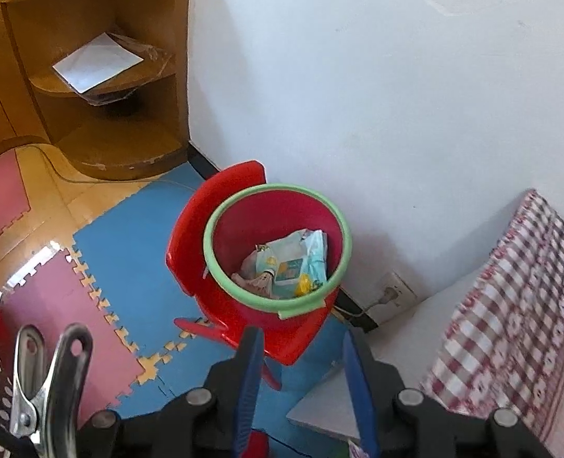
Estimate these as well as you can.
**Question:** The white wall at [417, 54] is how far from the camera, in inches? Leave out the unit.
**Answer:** 15.0

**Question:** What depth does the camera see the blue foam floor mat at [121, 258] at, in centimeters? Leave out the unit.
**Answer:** 97.1

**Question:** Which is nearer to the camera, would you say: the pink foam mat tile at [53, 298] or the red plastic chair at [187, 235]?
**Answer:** red plastic chair

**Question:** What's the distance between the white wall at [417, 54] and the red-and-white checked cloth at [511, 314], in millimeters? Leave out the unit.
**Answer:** 363

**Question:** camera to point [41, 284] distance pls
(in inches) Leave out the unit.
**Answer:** 34.2

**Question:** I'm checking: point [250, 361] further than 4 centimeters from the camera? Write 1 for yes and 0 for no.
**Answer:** 1

